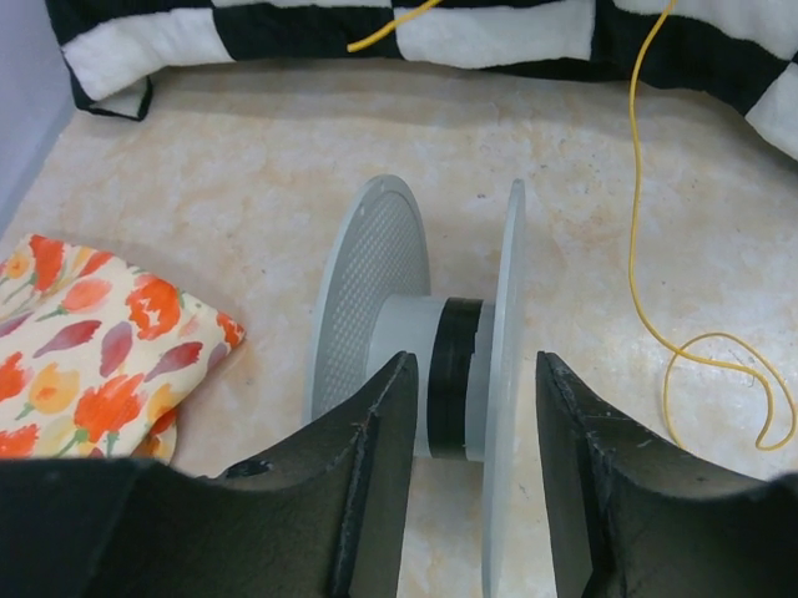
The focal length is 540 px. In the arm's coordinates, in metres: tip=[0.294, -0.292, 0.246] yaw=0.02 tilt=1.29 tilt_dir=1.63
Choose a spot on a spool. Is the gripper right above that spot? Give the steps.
Spool: at (382, 317)
Where the gripper would land: (495, 404)
Error right in the picture ≈ -0.055 m
Error up in the picture ≈ 0.050 m
Picture right, in the arm's axes = (cos(yaw), sin(yaw)) = (cos(0.02), sin(0.02)) = (1.000, 0.020)
Picture up, in the arm's axes = (-sin(yaw), cos(yaw)) = (-0.020, 1.000)
Move = error right * picture right + error up * picture up = -0.055 * (1.000, 0.020) + 0.050 * (-0.020, 1.000) = (-0.056, 0.049) m
Target = tip + move = (0.294, -0.292) + (-0.056, 0.049) = (0.238, -0.243) m
Length of the move = sqrt((-0.056)^2 + 0.049^2) = 0.074 m
Lined up (within 0.02 m)? 0.074 >= 0.02, so no
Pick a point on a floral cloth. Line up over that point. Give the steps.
Floral cloth: at (81, 345)
Where the gripper would land: (495, 404)
Error right in the picture ≈ -0.277 m
Error up in the picture ≈ 0.068 m
Picture right, in the arm's axes = (cos(yaw), sin(yaw)) = (cos(0.02), sin(0.02)) = (1.000, 0.020)
Picture up, in the arm's axes = (-sin(yaw), cos(yaw)) = (-0.020, 1.000)
Move = error right * picture right + error up * picture up = -0.277 * (1.000, 0.020) + 0.068 * (-0.020, 1.000) = (-0.278, 0.062) m
Target = tip + move = (0.294, -0.292) + (-0.278, 0.062) = (0.016, -0.230) m
Length of the move = sqrt((-0.278)^2 + 0.062^2) = 0.285 m
Lined up to begin with (within 0.02 m)? 0.285 >= 0.02, so no
